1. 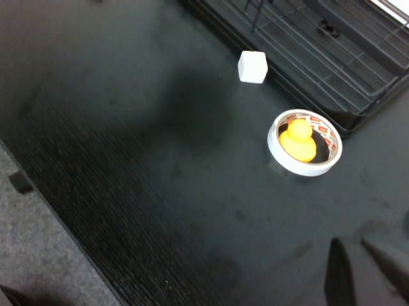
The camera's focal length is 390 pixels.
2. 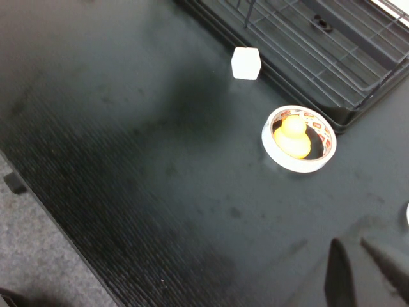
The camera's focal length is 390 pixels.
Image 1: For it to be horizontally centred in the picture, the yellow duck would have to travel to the left.
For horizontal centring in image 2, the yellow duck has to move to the left.
